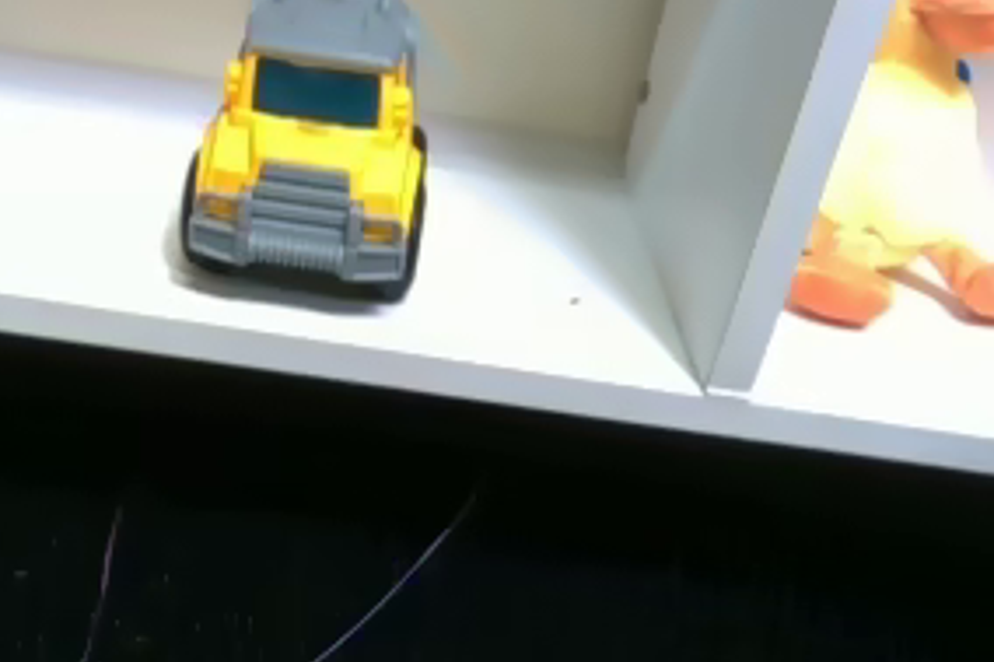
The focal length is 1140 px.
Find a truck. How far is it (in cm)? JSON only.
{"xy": [306, 173], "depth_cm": 27.9}
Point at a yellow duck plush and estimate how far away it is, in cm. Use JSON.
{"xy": [904, 190], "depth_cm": 34.4}
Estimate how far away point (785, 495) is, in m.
0.442
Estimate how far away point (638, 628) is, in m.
0.364
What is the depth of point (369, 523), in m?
0.386
